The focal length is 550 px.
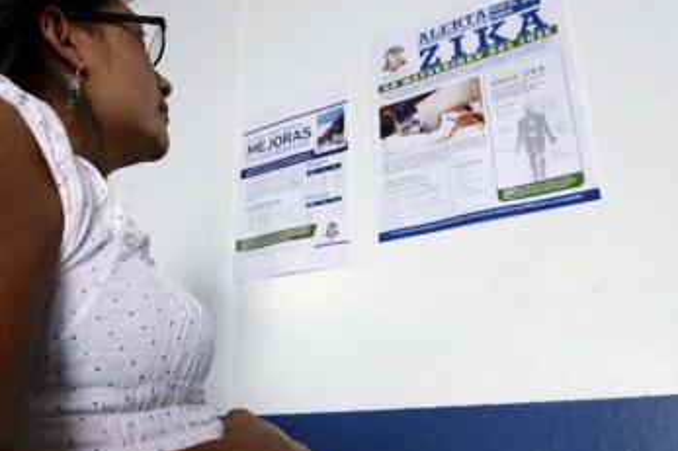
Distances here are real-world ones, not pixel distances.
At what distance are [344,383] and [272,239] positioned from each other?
1.15ft

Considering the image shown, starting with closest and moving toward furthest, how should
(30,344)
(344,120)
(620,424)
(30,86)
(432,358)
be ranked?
1. (30,344)
2. (30,86)
3. (620,424)
4. (432,358)
5. (344,120)

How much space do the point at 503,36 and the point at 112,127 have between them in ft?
2.47

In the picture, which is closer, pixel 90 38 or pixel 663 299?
pixel 90 38

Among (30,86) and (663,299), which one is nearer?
(30,86)

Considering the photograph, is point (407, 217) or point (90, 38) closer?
point (90, 38)

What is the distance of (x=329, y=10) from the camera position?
4.43 feet

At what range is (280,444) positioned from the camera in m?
0.48

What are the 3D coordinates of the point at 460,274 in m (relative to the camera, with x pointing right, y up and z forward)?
(0.20, -0.09, 0.99)

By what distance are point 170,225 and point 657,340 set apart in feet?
3.28

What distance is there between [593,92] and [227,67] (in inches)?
33.3

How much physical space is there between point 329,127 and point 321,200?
0.16 metres

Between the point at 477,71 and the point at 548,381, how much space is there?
1.85 feet

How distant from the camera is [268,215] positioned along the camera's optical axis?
1202mm

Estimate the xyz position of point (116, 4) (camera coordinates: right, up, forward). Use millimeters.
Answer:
(-297, 290, 730)

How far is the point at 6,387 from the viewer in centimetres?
29

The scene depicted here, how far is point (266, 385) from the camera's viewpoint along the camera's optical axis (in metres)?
1.06

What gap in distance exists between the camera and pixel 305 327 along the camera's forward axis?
1.08 metres

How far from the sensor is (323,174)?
1.18 m

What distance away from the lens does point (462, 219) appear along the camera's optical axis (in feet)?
3.32

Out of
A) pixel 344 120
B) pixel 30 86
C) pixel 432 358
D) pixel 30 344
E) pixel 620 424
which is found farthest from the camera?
pixel 344 120

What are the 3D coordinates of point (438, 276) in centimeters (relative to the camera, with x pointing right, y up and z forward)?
(16, -9, 100)

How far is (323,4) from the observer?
4.49 ft
